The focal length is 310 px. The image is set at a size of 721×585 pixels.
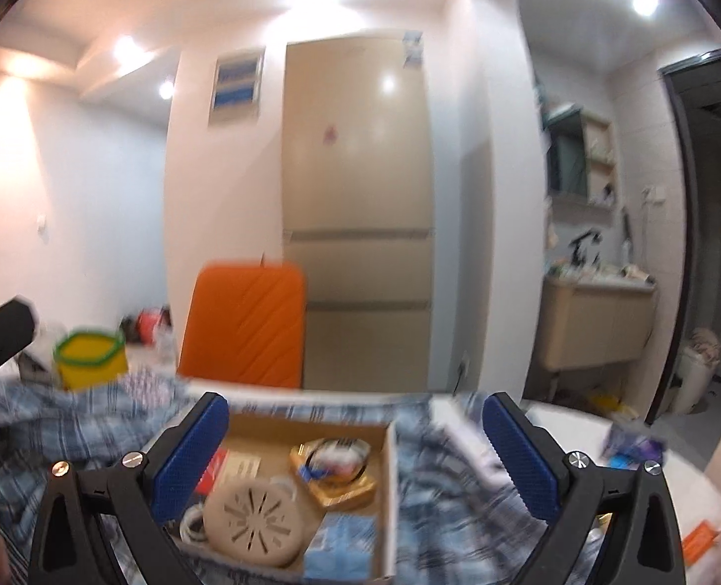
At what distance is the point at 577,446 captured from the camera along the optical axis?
0.275 m

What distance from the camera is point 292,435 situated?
12.19 inches

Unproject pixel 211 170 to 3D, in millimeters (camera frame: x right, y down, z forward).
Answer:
(-828, -694, 1468)

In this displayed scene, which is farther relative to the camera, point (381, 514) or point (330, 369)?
point (330, 369)

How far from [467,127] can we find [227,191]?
128.3 cm

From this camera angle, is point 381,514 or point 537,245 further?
point 537,245

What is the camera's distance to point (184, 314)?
1.642 m

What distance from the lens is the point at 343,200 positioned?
39.06 inches

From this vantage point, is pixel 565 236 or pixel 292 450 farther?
pixel 565 236

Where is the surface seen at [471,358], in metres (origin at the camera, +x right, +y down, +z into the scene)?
(0.509, 0.297, 1.304)

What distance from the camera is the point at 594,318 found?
3.552 feet

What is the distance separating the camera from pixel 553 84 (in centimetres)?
128.0

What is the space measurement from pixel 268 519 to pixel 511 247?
45.71 inches

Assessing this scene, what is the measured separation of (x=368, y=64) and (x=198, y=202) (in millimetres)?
1176

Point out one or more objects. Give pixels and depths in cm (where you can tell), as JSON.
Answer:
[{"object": "orange packet", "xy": [699, 542]}, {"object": "white remote", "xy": [461, 438], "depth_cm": 30.3}, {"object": "desk", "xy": [601, 430], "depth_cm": 29.1}]

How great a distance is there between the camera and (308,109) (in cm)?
93.0

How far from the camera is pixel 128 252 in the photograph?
2.395 metres

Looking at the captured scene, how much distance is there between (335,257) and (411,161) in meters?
0.423
